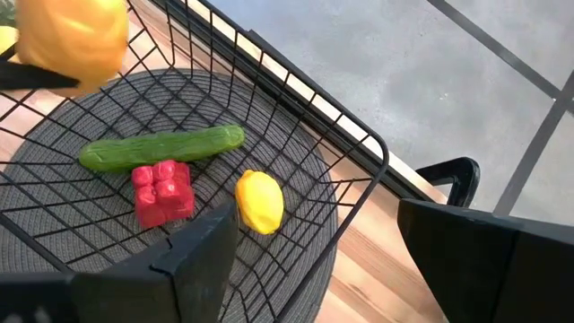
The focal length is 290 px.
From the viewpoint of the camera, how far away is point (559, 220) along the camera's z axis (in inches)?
54.20

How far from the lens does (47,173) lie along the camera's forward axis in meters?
0.316

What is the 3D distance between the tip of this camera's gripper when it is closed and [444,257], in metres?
0.044

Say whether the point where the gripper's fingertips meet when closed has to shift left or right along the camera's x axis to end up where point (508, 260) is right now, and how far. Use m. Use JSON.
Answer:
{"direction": "right", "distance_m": 0.034}

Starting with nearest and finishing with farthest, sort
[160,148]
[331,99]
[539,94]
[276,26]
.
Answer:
[331,99] < [160,148] < [276,26] < [539,94]

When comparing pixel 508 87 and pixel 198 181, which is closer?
pixel 198 181

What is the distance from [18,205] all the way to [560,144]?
2031 mm

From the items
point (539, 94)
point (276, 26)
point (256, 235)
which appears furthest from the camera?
point (539, 94)

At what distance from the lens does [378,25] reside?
4.734 feet

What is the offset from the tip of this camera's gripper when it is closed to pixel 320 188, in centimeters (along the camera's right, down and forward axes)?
(2.4, 1.4, 25.0)

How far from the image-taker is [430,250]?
8.5cm

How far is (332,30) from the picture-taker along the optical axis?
55.03 inches

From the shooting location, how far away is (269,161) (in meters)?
0.354

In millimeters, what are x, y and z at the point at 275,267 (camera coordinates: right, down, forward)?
(-20, 122, 336)

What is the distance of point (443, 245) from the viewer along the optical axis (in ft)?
0.259

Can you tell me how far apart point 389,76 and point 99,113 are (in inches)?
51.56

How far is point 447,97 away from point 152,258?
1607 millimetres

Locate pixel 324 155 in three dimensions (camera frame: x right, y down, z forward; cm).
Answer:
(4.0, -0.8, 36.8)

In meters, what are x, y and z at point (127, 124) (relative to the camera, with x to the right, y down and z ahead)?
(-0.193, -0.045, 0.338)

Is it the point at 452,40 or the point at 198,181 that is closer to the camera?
the point at 198,181

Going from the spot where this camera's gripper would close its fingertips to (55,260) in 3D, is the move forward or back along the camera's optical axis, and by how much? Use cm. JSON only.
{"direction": "forward", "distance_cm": 8.3}

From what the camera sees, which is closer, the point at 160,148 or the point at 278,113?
the point at 160,148

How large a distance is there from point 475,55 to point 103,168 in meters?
1.758

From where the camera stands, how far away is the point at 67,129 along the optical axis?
0.976 ft

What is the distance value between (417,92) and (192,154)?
52.67 inches

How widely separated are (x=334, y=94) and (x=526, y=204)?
105.1cm

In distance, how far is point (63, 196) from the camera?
316mm
